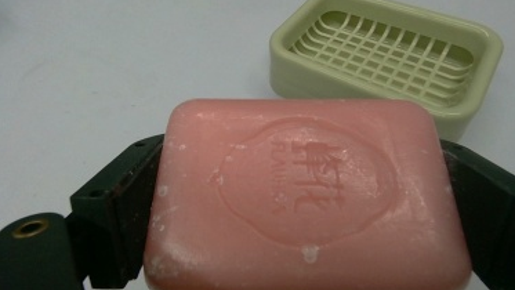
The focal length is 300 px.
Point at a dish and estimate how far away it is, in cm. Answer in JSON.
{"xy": [391, 51], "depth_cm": 19.7}
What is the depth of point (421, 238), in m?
0.07
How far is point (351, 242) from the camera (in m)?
0.07
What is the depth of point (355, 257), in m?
0.07
